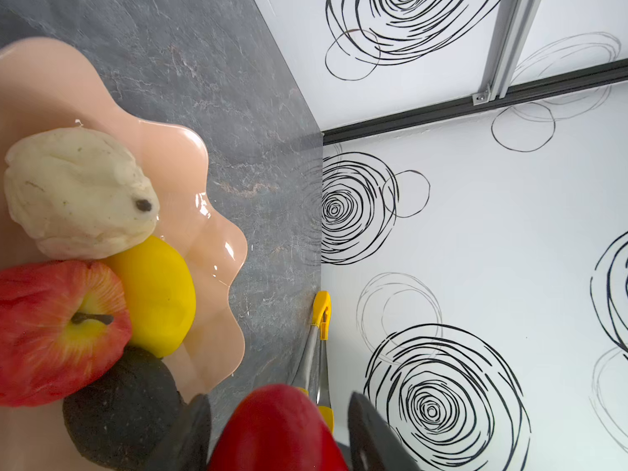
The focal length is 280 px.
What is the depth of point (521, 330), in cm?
57.3
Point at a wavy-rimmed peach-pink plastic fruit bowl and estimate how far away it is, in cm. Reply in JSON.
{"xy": [186, 165], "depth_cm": 22.5}
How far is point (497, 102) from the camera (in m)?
0.668
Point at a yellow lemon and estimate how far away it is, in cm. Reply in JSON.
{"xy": [155, 296], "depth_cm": 18.2}
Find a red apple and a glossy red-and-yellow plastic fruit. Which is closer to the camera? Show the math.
Red apple: pixel (34, 331), depth ≈ 11.7 cm
Glossy red-and-yellow plastic fruit: pixel (277, 443), depth ≈ 7.5 cm
Depths: 7.5 < 11.7
Closer: glossy red-and-yellow plastic fruit
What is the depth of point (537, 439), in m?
0.531
